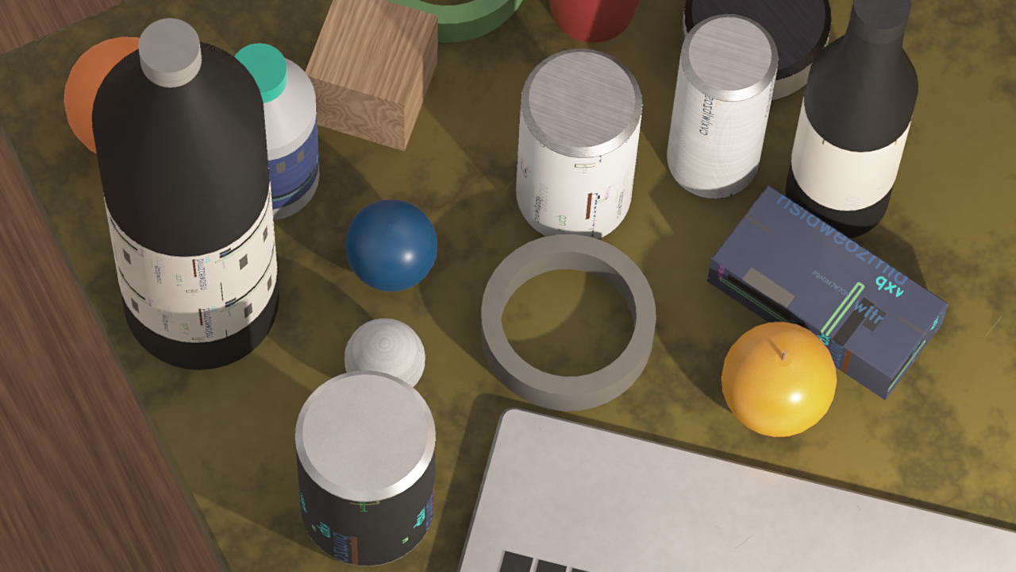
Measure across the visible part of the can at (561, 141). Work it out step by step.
Physical size ≈ 6.4 cm
Opposite edges: (519, 139), (636, 146)
Size in pixels = √((636 − 519)² + (146 − 139)²) = 117 px
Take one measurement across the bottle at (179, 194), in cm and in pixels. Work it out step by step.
Physical size ≈ 8.6 cm
Opposite edges: (105, 200), (270, 187)
Size in pixels = √((270 − 105)² + (200 − 187)²) = 166 px
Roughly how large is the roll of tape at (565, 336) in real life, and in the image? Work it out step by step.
Physical size ≈ 10.1 cm
Opposite edges: (555, 409), (579, 235)
Size in pixels = √((579 − 555)² + (409 − 235)²) = 176 px
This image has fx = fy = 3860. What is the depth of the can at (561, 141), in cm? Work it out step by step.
Depth = focal length × physical size ÷ size in pixels = 3860 × 6.4 ÷ 117 = 211.1 cm
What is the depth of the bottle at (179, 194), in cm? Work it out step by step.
Depth = focal length × physical size ÷ size in pixels = 3860 × 8.6 ÷ 166 = 200.0 cm
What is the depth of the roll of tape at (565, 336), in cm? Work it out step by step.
Depth = focal length × physical size ÷ size in pixels = 3860 × 10.1 ÷ 176 = 221.5 cm
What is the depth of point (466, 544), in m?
2.110
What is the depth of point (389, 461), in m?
2.022
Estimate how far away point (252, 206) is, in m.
2.007
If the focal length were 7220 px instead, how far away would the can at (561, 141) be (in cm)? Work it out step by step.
Depth = focal length × physical size ÷ size in pixels = 7220 × 6.4 ÷ 117 = 394.9 cm
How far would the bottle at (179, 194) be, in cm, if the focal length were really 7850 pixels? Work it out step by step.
Depth = focal length × physical size ÷ size in pixels = 7850 × 8.6 ÷ 166 = 406.7 cm
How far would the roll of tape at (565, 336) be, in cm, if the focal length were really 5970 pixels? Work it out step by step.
Depth = focal length × physical size ÷ size in pixels = 5970 × 10.1 ÷ 176 = 342.6 cm
